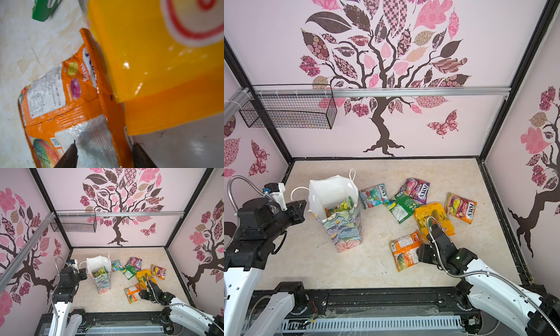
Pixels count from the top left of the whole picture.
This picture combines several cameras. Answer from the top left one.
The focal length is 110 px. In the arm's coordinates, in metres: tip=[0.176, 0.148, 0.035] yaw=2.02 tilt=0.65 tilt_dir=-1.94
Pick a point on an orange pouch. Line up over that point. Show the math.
Orange pouch: at (58, 97)
Where the gripper would land: (102, 148)
Offset right in the image ≈ -0.040 m
Offset up in the image ≈ 0.043 m
Image right, in the arm's axes = (cos(yaw), sin(yaw)) = (cos(2.02), sin(2.02)) = (-0.434, 0.901)
Image up, in the arm's axes = (-sin(yaw), cos(yaw)) = (-0.901, -0.434)
Move = offset right * image right + offset up * image up = -0.040 * (-0.434, 0.901) + 0.043 * (-0.901, -0.434) = (-0.021, -0.055) m
New position = tip + move = (0.176, 0.148) + (-0.021, -0.055) = (0.155, 0.093) m
Length of the move = sqrt((-0.021)^2 + (-0.055)^2) = 0.059 m
Lined up before the move (within 0.02 m)? 0.059 >= 0.02, so no
